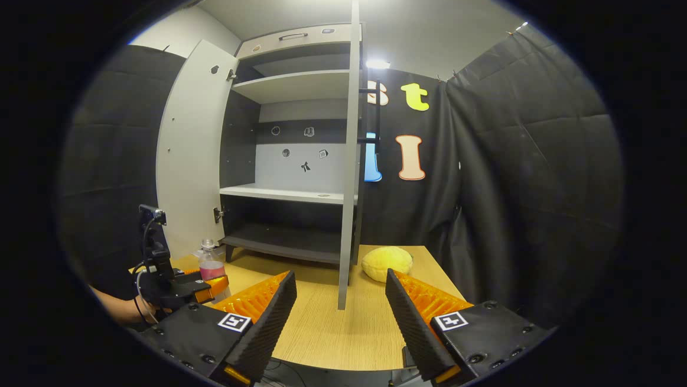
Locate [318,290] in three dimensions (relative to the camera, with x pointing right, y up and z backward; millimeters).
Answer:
(-83, -365, -552)

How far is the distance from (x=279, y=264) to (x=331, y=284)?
24.2 cm

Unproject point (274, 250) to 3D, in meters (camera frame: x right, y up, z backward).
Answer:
(-0.227, -0.213, -0.569)

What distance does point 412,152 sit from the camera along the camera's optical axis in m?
1.07

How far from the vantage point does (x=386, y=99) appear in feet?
3.48

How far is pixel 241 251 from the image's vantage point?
750mm

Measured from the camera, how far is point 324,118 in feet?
2.58

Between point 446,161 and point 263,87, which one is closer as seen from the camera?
point 263,87

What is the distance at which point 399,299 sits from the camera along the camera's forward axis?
107 millimetres

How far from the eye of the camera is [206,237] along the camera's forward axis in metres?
0.51

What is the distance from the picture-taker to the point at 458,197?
1036mm

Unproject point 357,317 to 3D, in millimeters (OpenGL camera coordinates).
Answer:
(42, -394, -424)

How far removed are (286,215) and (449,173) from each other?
0.97 m

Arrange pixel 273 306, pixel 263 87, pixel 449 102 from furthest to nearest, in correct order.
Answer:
pixel 449 102, pixel 263 87, pixel 273 306

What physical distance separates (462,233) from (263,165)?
3.839 feet

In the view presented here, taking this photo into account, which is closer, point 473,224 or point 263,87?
point 263,87

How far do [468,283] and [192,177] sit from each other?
135.3 cm

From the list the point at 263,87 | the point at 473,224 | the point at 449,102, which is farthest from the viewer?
the point at 449,102

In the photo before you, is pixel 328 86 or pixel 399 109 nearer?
pixel 328 86

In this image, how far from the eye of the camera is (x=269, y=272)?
61.8 cm

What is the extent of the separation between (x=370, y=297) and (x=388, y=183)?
2.403 ft

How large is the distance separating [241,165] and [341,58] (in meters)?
0.67

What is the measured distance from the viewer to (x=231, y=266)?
601 millimetres
